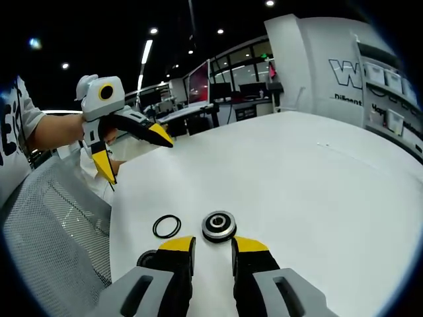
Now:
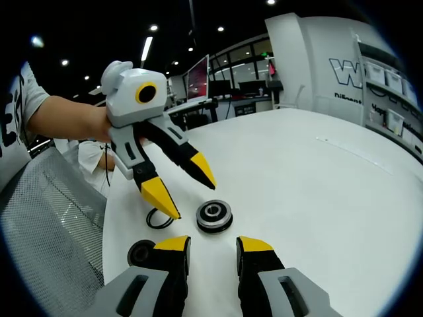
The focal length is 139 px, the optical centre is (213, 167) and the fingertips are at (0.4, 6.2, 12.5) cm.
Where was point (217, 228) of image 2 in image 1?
[222, 238]
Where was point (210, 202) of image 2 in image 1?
[215, 213]
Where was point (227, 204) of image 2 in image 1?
[231, 215]
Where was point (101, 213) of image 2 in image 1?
[103, 219]
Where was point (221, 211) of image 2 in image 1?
[226, 222]
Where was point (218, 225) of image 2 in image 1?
[223, 235]
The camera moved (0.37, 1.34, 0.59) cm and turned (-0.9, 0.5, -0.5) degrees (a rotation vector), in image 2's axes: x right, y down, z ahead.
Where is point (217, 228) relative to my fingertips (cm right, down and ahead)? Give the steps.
In image 1: (222, 238)
Lens distortion: small
Corrected for the turn = (222, 238) rotated by (0.9, -0.5, 0.5) degrees = (220, 235)
Disparity in y = 235 - 228 = 7 px, too small to triangulate
Depth ≈ 14.1 cm
Right of the camera ≈ 0.4 cm
Down from the camera ≈ 6.6 cm
From the fingertips = (right, down, depth) - fingertips = (0.4, 6.6, 14.1) - (0.4, 6.2, 12.5) = (0.0, 0.4, 1.6) cm
Is that point where the fingertips would close? no
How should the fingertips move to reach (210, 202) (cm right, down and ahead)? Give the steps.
In image 1: (215, 213)
Lens distortion: small
Corrected for the turn = (215, 213) rotated by (0.9, -0.5, 0.5) degrees = (213, 211)
Disparity in y = 211 - 202 = 9 px, too small to triangulate
Depth ≈ 16.8 cm
Right of the camera = (x - centre x) × depth / focal length = (210 - 213) × 16.8 / 139 = -0.4 cm
Down from the camera = (y - centre y) × depth / focal length = (202 - 167) × 16.8 / 139 = 4.2 cm
From the fingertips = (right, down, depth) - fingertips = (-0.4, 4.2, 16.8) - (0.4, 6.2, 12.5) = (-0.8, -2.0, 4.3) cm
Is that point where the fingertips would close? no
